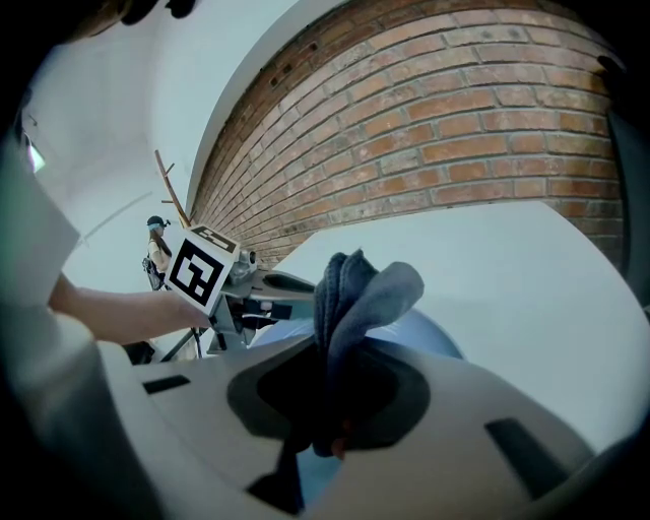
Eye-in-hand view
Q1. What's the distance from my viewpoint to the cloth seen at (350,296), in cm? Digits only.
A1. 11

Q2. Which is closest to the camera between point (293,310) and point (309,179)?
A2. point (293,310)

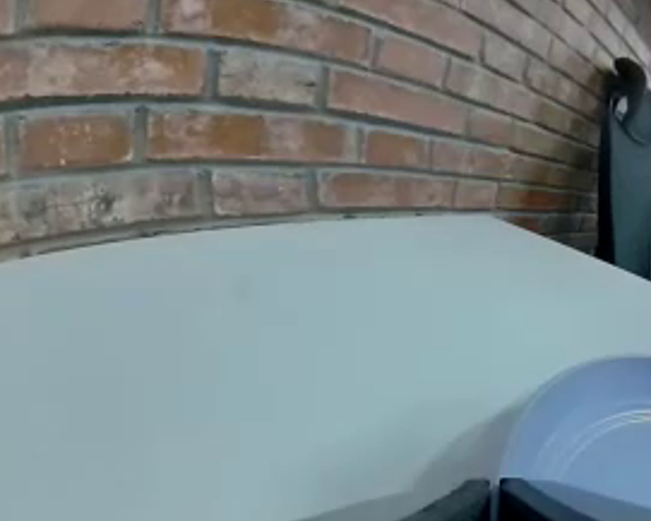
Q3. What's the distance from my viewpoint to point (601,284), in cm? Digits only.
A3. 35

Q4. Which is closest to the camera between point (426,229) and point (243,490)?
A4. point (243,490)

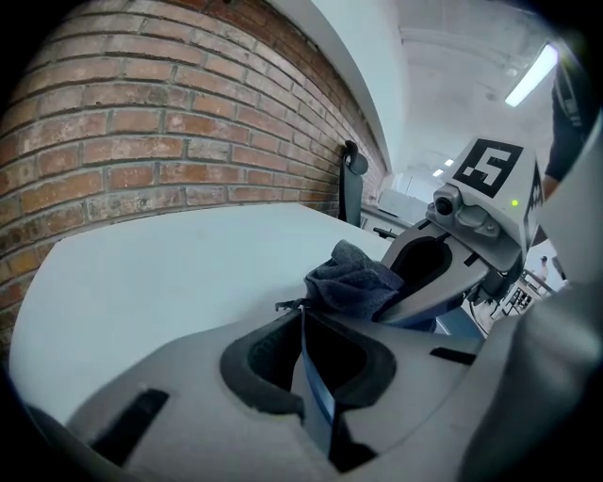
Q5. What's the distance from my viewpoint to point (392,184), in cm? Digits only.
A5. 248

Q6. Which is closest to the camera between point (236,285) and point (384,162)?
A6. point (236,285)

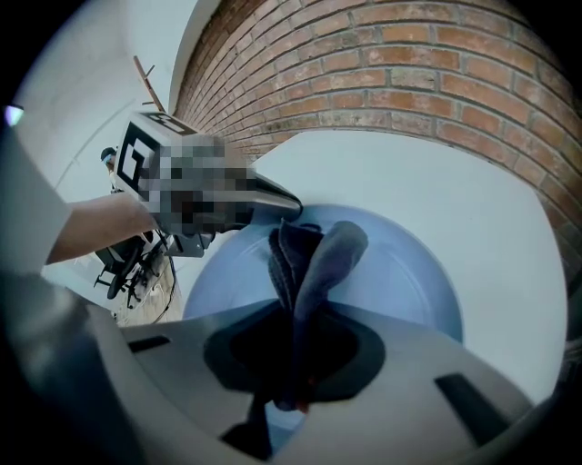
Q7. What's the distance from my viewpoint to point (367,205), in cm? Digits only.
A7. 19

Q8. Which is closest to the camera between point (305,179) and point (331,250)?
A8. point (331,250)

